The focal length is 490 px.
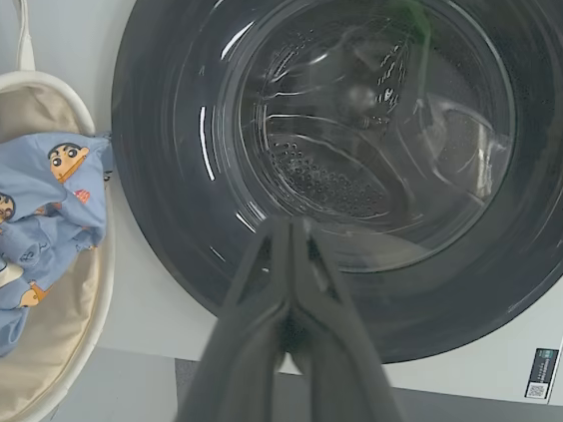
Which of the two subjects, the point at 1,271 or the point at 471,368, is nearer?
the point at 1,271

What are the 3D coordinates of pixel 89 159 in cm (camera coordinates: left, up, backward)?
(20.4, 5.6, -53.6)

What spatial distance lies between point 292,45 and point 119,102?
0.20 metres

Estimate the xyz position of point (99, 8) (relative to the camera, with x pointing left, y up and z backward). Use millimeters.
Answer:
(200, 225, -548)

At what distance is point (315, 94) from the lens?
0.56 meters

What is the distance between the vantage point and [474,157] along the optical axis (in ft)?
1.76

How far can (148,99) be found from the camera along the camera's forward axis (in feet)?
1.73

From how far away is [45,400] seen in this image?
1.610ft

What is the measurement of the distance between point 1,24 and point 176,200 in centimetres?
29.3

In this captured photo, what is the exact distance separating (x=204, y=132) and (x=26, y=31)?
0.20m

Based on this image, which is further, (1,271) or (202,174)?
(202,174)

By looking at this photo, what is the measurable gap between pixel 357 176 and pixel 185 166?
19.8 centimetres

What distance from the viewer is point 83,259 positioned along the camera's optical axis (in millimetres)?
610

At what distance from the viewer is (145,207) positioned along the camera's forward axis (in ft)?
1.83

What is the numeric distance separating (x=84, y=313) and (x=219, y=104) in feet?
0.97

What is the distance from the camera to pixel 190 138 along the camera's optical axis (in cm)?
55.2

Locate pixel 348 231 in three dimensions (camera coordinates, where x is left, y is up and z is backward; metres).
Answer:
(-0.083, -0.025, -0.583)

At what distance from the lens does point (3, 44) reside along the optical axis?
0.58m

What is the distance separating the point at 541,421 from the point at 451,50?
1.19 m

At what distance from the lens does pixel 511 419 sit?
1.30m
